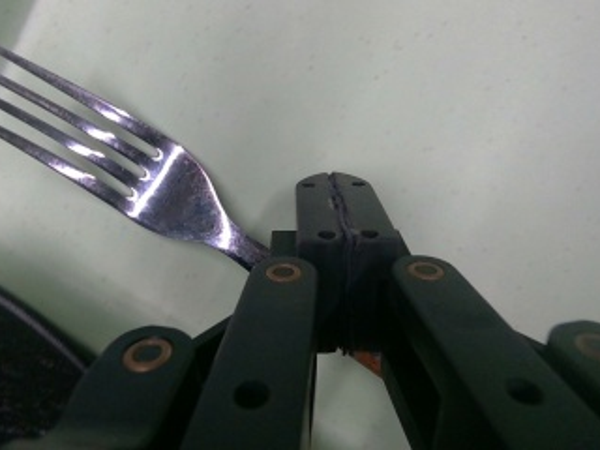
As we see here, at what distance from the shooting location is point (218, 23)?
4.14 inches

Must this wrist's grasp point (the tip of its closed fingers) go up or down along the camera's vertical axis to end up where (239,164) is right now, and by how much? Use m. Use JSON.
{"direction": "up", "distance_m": 0.023}

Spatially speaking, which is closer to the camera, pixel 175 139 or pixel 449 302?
pixel 449 302

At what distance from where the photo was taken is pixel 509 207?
4.11 inches

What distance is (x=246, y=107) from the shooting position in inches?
4.18

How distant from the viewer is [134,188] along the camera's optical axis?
0.11 m

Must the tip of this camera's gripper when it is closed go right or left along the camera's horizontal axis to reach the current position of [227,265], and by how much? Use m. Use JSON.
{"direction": "left", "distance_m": 0.030}

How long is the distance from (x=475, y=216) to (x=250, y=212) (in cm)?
5.9

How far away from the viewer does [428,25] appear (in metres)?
0.10

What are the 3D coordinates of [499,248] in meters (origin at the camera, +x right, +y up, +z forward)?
(0.052, -0.006, 0.105)

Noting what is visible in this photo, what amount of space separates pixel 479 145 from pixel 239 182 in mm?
63

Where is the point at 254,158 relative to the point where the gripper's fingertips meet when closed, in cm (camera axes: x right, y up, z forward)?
(-2.3, 2.4, -0.6)

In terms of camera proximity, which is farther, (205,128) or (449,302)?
(205,128)

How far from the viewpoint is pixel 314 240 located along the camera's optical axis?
7.7 cm

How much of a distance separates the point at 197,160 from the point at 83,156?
1.22 inches

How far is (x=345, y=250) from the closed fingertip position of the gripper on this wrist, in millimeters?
35

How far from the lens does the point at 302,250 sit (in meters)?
0.08

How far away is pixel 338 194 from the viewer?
0.09m

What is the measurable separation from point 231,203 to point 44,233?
0.173 feet

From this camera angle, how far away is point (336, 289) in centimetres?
7.8

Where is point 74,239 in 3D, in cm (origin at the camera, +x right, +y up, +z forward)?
(-6.2, -0.4, 11.0)

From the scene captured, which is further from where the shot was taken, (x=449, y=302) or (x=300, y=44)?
(x=300, y=44)

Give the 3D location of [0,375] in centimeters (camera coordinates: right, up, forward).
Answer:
(-7.4, -3.7, 10.0)

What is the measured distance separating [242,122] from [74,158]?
4.8 cm

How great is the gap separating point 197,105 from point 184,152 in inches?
0.50
